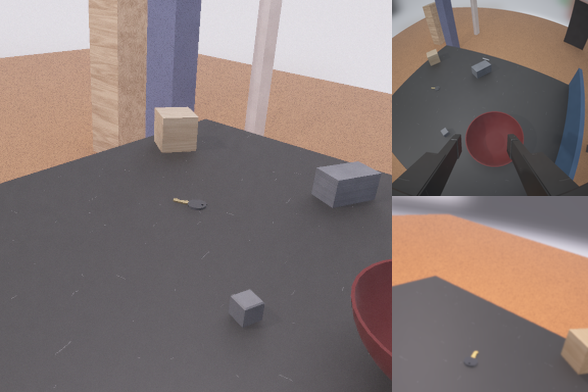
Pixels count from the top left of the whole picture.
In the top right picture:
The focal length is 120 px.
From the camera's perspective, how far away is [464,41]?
219.9 cm

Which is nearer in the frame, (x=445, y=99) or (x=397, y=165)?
(x=445, y=99)

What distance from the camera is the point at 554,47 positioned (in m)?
2.14

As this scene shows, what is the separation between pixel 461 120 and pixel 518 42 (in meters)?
2.19

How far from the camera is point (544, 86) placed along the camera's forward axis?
0.53 metres

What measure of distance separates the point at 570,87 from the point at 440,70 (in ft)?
2.23

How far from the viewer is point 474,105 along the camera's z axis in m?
0.47

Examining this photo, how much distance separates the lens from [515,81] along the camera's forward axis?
21.33 inches

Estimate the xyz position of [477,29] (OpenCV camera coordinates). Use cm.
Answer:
(-23.9, -148.2, 230.1)

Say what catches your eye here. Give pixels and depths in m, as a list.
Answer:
- cube (445, 132): 0.380 m
- block (481, 69): 0.527 m
- key (436, 88): 0.519 m
- bowl (491, 138): 0.391 m

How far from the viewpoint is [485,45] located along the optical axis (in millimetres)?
2095

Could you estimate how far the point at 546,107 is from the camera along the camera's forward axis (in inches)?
18.10

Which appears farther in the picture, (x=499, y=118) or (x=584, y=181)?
(x=584, y=181)

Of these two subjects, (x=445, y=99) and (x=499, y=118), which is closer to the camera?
(x=499, y=118)

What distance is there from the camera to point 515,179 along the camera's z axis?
312 mm

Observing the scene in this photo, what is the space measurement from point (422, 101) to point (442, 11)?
159.8cm

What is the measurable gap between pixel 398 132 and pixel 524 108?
54.2 cm

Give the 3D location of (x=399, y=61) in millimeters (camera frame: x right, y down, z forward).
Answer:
(-1902, -780, 1964)
